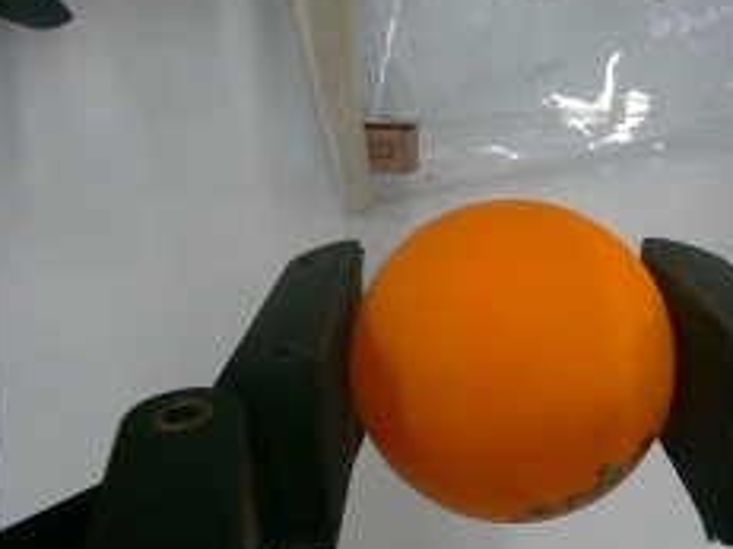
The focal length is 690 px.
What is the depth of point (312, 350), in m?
0.078
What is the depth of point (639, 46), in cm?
27.5
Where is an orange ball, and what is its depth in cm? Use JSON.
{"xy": [512, 337], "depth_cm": 8.4}
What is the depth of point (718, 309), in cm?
8.5
